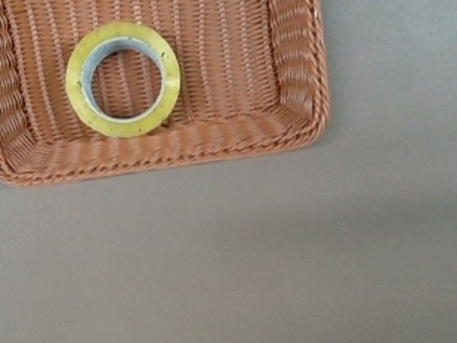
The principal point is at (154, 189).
Using the camera axes x right, y down, z forward, what are the x, y, z coordinates of the tape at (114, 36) in centimetres?
(-3.8, -14.8, 55.4)
